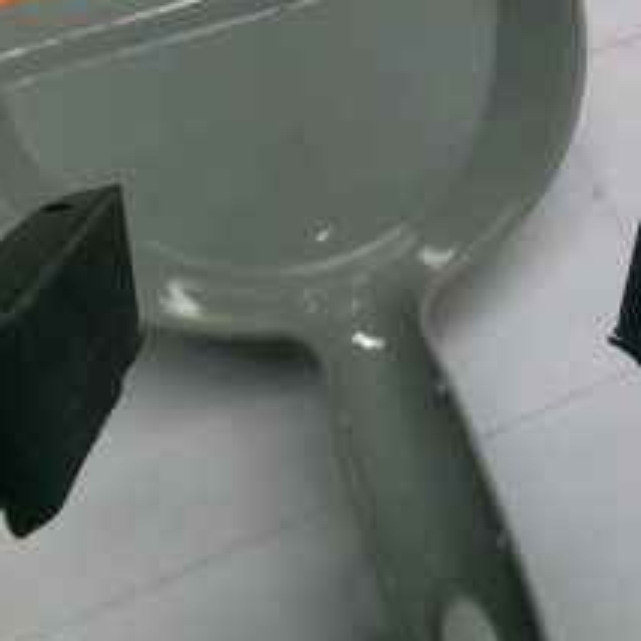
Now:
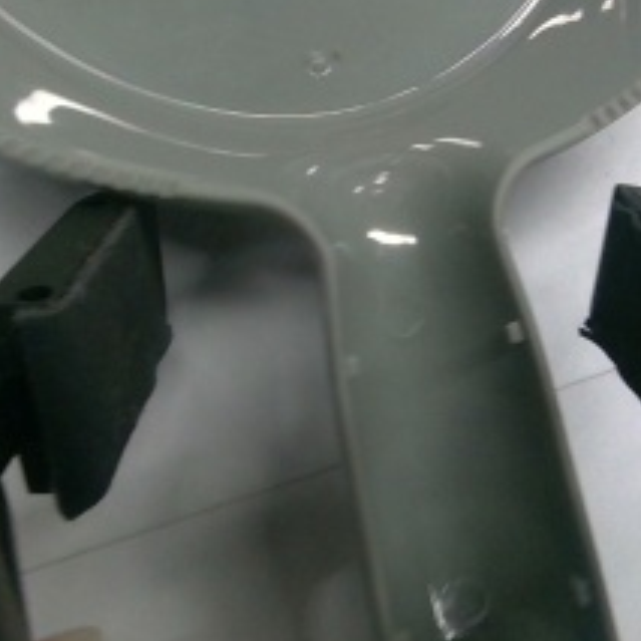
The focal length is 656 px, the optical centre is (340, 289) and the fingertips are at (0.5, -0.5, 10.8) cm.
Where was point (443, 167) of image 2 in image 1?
[392, 290]
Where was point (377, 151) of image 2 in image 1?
[353, 285]
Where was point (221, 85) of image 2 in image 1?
[249, 248]
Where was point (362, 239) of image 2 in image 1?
[349, 344]
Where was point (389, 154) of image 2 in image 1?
[360, 286]
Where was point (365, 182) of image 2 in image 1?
[346, 307]
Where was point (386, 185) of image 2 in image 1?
[359, 307]
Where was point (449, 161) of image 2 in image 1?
[395, 285]
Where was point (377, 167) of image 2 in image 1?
[353, 295]
